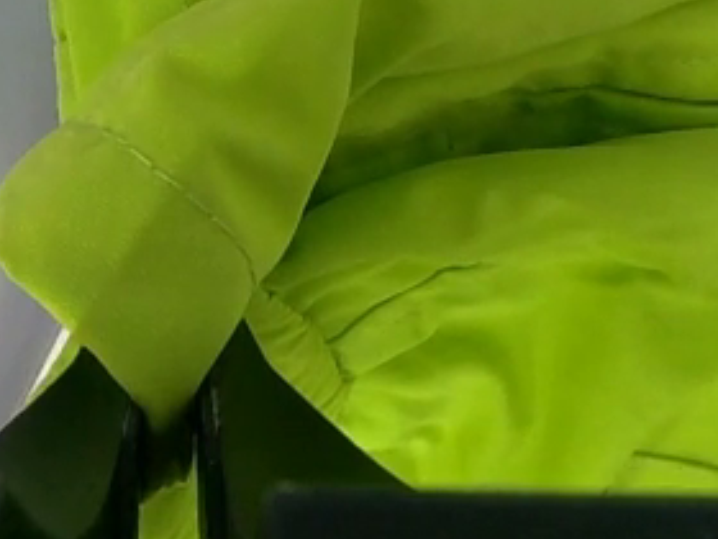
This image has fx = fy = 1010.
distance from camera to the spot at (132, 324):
10.4 centimeters
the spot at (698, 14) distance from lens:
18.8 centimeters
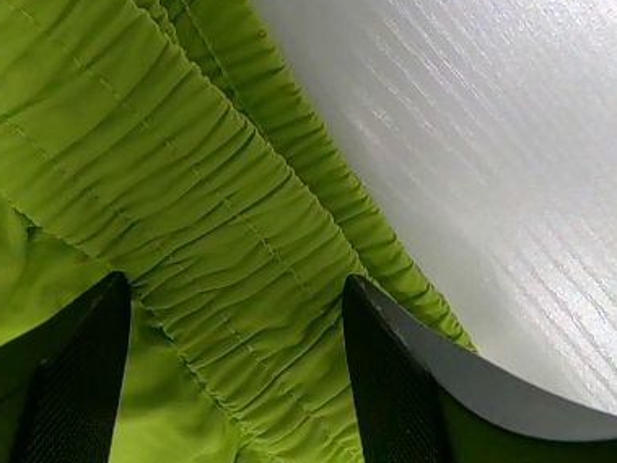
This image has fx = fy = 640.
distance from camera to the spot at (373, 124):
15.4 centimeters
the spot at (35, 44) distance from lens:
11.8 centimeters
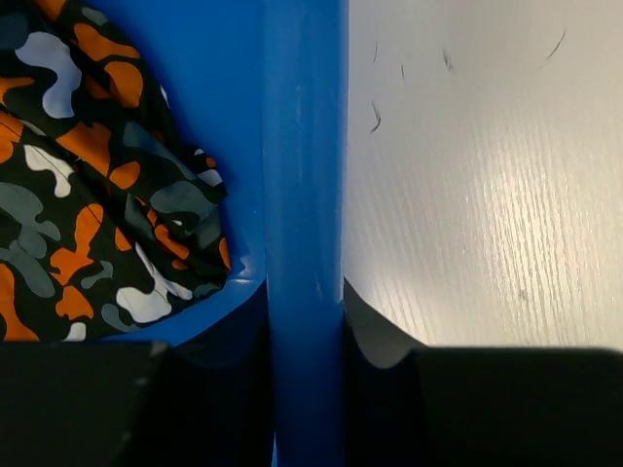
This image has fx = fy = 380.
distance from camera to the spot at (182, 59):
19.9 centimeters
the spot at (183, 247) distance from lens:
20.9 centimeters
